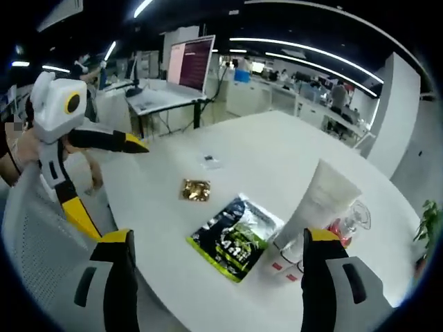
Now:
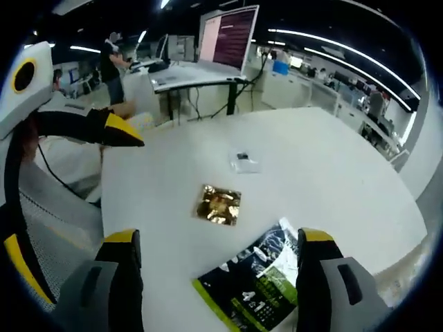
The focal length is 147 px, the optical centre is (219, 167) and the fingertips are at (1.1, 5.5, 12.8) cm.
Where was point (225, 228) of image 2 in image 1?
[201, 203]
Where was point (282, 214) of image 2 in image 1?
[240, 191]
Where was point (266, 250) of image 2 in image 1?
[232, 213]
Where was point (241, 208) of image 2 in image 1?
[211, 190]
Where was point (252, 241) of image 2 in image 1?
[221, 208]
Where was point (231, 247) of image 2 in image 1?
[208, 214]
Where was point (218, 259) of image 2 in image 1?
[200, 221]
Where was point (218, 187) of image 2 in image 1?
[193, 179]
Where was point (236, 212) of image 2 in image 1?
[208, 192]
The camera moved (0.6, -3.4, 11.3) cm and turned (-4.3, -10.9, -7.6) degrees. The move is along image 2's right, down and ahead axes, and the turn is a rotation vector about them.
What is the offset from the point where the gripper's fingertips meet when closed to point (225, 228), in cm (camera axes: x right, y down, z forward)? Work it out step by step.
Match in image 1: (201, 203)
Lens distortion: too large to triangulate
Estimated depth ≈ 19.2 cm
Right of the camera ≈ 0.9 cm
Down from the camera ≈ 8.6 cm
Offset = (right, down, depth) - fingertips = (0.9, 8.6, 19.2) - (1.1, 5.5, 12.8) = (-0.2, 3.1, 6.4) cm
Between the fingers? no
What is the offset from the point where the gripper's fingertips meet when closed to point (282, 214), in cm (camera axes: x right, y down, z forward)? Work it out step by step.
Match in image 1: (240, 191)
Lens distortion: too large to triangulate
Estimated depth ≈ 21.2 cm
Right of the camera ≈ 10.1 cm
Down from the camera ≈ 7.6 cm
Offset = (right, down, depth) - fingertips = (10.1, 7.6, 21.2) - (1.1, 5.5, 12.8) = (9.0, 2.1, 8.4) cm
Between the fingers? no
